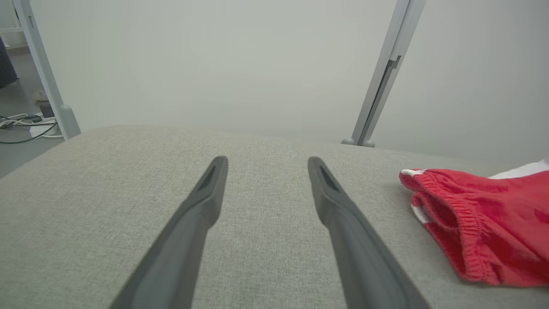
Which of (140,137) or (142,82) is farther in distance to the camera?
(142,82)

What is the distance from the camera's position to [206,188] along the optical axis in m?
0.08

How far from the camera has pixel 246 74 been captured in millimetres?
613

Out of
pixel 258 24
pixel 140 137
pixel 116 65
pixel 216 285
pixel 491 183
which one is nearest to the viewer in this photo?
pixel 216 285

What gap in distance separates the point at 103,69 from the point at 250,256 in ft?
2.47

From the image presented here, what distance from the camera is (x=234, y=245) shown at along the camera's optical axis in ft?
0.62

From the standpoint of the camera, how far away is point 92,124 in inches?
28.91

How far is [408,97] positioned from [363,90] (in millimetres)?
143

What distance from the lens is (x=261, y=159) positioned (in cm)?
31.9

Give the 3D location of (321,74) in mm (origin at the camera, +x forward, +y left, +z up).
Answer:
(603, -135, 207)

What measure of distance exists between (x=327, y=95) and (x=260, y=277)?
558 mm

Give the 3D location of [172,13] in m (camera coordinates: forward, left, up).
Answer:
(0.540, 0.267, 0.348)

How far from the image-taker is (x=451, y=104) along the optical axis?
0.62m

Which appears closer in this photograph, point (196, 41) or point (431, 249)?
point (431, 249)

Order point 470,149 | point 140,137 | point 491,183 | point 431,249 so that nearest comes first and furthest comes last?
point 431,249 → point 491,183 → point 140,137 → point 470,149

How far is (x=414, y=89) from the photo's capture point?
61.1 centimetres

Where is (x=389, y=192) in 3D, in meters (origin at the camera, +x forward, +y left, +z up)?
(0.273, -0.149, -0.059)

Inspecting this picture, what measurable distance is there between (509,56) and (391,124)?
35.1cm

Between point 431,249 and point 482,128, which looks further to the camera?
point 482,128

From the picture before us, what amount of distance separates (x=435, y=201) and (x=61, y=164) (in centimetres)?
46.9

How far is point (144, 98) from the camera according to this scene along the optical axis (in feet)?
2.21

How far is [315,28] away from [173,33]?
38.1 centimetres

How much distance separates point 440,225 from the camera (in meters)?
0.21
